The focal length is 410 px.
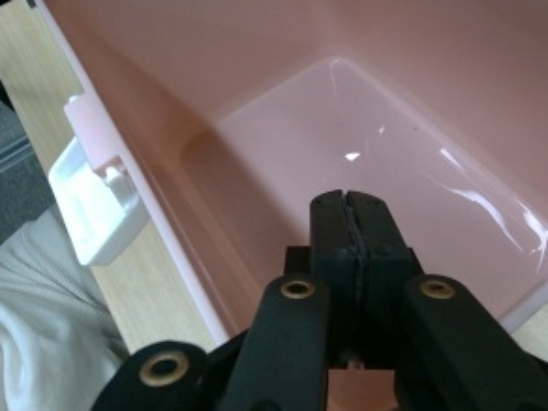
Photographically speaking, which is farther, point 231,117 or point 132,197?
point 231,117

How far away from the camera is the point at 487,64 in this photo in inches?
7.14

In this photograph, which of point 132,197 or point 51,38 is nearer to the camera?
point 132,197

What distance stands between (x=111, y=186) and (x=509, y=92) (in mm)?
172

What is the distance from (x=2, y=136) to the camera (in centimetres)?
129.6

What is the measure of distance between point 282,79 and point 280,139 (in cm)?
5.1

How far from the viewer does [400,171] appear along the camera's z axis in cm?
23.2

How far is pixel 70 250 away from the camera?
1.153ft

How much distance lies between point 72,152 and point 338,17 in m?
0.197

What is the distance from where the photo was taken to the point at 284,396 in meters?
0.048

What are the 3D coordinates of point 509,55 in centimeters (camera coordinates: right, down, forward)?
(10.2, -6.5, 16.7)

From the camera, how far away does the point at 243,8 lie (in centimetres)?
23.5

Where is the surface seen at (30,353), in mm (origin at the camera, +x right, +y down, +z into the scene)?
(-157, 97, 281)

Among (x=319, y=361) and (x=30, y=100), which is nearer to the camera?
(x=319, y=361)

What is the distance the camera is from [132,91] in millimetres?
229

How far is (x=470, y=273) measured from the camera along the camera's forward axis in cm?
19.5

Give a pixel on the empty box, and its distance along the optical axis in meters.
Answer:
(475, 30), 0.176 meters

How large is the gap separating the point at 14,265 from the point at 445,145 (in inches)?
13.75
